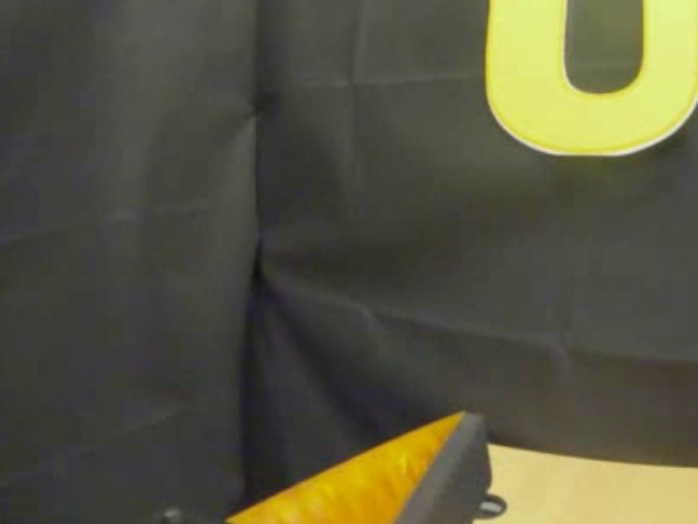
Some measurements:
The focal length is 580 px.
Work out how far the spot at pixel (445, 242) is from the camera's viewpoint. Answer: 87 centimeters
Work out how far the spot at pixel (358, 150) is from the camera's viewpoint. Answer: 97 centimeters
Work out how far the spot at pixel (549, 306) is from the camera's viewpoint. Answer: 76 centimeters
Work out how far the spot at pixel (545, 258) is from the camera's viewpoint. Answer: 75 centimeters
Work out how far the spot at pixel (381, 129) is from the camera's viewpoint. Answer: 93 centimeters
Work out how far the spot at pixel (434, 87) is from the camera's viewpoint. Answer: 84 centimeters
